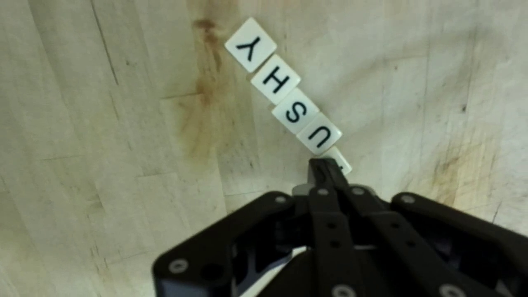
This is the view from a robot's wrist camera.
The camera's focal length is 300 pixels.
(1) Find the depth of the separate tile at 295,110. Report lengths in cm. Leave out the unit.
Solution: 15.7
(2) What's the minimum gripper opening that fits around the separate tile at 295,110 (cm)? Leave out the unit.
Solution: 1.9
